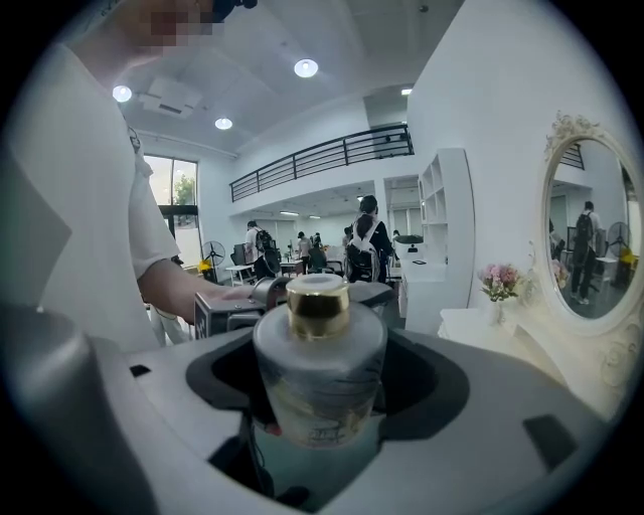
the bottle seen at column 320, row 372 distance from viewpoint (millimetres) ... 62
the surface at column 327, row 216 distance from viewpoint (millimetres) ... 5705
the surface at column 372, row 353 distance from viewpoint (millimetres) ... 69
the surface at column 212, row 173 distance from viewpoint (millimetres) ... 4380
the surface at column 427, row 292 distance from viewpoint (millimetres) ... 1178
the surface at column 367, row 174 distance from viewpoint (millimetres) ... 3156
